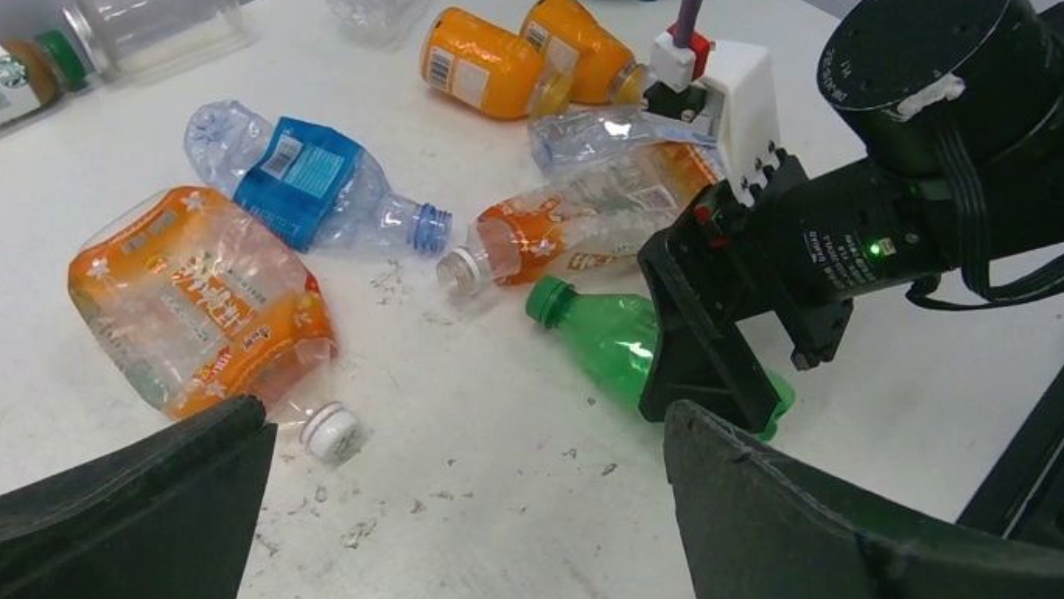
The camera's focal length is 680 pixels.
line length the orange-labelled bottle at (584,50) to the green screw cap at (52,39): 42.1 cm.
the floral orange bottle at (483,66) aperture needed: 6.3 cm.
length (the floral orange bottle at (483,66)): 11.7 cm.
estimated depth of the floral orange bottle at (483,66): 51.1 cm.
